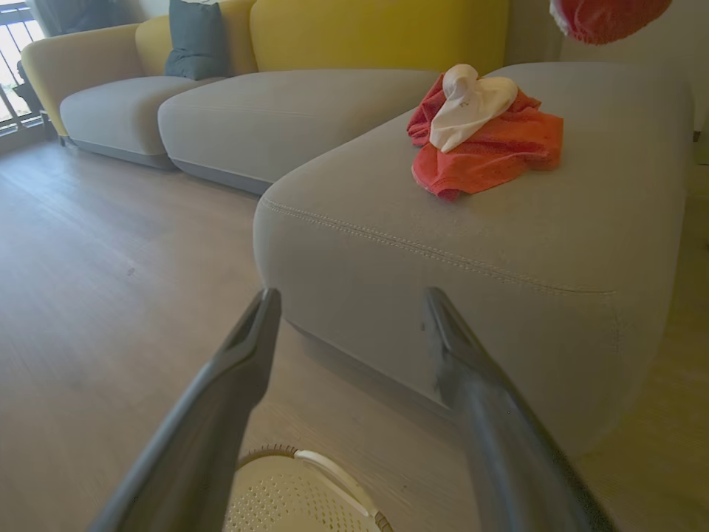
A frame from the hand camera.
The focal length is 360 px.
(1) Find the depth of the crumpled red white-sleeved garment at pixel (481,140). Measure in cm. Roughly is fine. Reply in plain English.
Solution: The distance from the camera to the crumpled red white-sleeved garment at pixel (481,140) comes out to 46 cm.
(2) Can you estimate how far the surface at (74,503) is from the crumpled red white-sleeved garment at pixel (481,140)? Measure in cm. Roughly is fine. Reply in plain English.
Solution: The distance of the crumpled red white-sleeved garment at pixel (481,140) from the surface at (74,503) is about 79 cm.
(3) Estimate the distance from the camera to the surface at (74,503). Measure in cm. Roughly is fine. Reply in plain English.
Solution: The surface at (74,503) lies at roughly 54 cm from the camera.
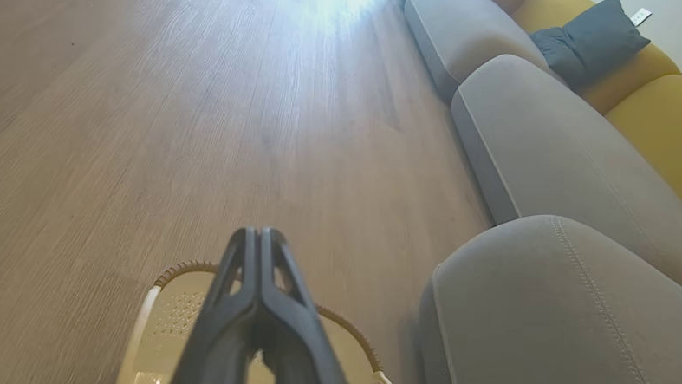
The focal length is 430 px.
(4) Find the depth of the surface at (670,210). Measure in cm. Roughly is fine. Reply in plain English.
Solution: The distance from the camera to the surface at (670,210) comes out to 116 cm.
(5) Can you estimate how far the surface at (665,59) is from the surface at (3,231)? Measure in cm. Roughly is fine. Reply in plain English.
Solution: The distance of the surface at (3,231) from the surface at (665,59) is about 214 cm.
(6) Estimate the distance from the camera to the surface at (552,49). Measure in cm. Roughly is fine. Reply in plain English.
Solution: The surface at (552,49) lies at roughly 194 cm from the camera.
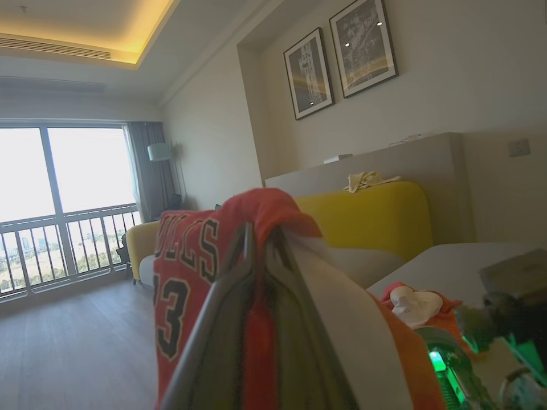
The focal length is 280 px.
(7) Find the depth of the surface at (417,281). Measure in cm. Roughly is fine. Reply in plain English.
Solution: The distance from the camera to the surface at (417,281) comes out to 83 cm.
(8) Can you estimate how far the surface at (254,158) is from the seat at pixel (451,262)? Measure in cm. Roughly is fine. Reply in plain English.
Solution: The distance of the seat at pixel (451,262) from the surface at (254,158) is about 173 cm.
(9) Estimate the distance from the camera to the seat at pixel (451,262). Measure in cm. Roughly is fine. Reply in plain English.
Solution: The seat at pixel (451,262) lies at roughly 94 cm from the camera.
